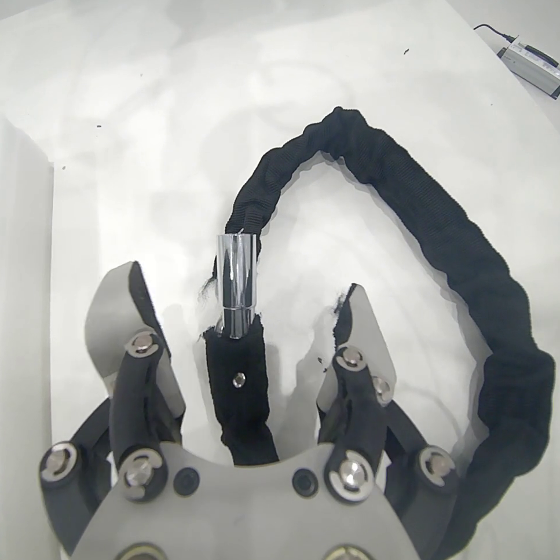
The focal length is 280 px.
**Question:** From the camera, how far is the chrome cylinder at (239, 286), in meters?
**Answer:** 0.131 m

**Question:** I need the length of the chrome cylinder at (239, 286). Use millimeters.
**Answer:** 50 mm

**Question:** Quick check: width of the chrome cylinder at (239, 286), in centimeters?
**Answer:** 1.9 cm

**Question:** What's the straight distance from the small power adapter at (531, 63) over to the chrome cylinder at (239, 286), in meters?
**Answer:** 1.597 m

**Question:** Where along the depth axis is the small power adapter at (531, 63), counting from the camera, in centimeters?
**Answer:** 92.7 cm

